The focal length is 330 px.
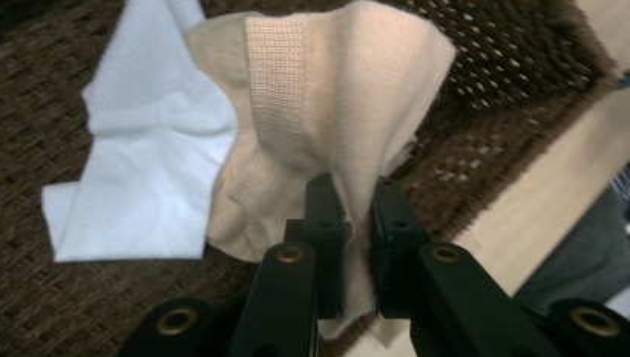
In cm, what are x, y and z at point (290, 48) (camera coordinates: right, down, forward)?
(-0.7, -3.5, 8.9)

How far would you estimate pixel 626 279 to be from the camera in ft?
1.406

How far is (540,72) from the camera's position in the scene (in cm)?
20.9

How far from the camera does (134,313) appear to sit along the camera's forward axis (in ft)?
0.703

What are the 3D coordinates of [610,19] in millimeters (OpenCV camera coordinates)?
(317, -171, 355)

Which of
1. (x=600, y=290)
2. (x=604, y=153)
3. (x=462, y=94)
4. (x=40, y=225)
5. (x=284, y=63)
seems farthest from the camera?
(x=600, y=290)

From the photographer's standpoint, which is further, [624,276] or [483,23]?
[624,276]

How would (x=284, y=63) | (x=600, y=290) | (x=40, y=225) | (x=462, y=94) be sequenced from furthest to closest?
(x=600, y=290) > (x=462, y=94) > (x=40, y=225) > (x=284, y=63)

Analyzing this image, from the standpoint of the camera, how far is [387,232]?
78 mm

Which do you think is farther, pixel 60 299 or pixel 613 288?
pixel 613 288

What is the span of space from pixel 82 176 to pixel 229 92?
103 millimetres

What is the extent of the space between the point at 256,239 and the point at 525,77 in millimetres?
212

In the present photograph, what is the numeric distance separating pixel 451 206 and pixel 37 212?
0.245 metres

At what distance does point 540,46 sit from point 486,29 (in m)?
0.036

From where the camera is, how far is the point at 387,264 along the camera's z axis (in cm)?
7.9

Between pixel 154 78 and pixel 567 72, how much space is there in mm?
249

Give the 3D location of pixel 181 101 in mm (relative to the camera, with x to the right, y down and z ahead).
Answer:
(-85, -49, 212)

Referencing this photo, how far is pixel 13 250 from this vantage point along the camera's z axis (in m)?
0.198

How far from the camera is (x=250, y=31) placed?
89 mm

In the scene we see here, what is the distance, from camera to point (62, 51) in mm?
210

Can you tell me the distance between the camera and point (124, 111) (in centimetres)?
20.2

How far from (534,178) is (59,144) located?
0.390 metres
